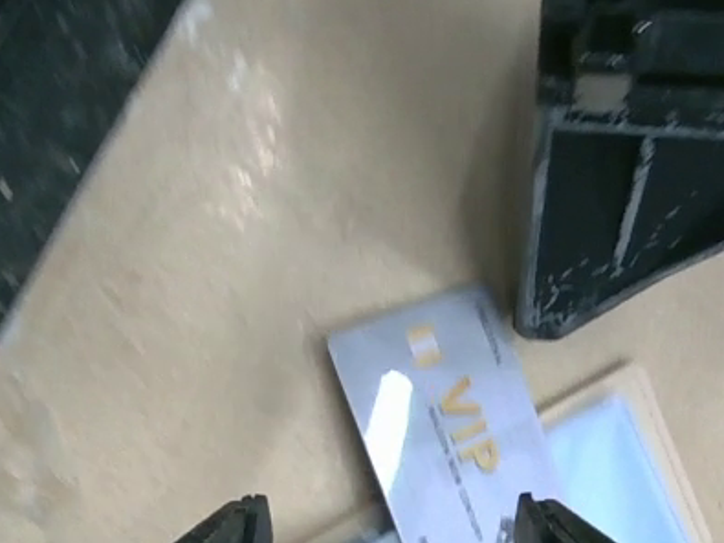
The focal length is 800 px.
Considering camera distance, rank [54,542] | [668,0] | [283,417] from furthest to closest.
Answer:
[283,417], [54,542], [668,0]

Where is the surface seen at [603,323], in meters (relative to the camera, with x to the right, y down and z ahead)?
(0.075, 0.016, 0.244)

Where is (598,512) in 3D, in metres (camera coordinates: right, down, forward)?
(0.070, 0.071, 0.226)

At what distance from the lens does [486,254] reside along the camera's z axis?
0.760ft

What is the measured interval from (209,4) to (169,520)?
0.429 ft

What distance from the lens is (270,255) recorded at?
211 millimetres

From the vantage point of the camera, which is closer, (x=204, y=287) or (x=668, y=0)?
(x=668, y=0)

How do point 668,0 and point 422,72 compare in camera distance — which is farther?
point 422,72

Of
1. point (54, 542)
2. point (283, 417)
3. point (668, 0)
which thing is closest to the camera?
point (668, 0)

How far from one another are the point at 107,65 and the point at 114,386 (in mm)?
79

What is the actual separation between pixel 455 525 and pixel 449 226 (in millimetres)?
83

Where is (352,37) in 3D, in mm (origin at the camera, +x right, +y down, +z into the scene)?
(-2, -63, 223)

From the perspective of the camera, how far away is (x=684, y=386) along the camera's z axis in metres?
0.25

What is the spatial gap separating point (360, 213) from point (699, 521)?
0.14m

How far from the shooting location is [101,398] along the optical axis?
194 millimetres

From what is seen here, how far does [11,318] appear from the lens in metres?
0.19

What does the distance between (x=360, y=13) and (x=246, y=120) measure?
0.04 m

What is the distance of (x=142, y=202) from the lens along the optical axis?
0.661 ft

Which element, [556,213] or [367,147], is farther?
[367,147]

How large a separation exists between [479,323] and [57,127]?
0.12 metres

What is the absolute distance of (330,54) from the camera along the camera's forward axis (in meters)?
0.22

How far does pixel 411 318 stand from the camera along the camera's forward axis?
219 mm

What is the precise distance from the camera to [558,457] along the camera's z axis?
22.8cm
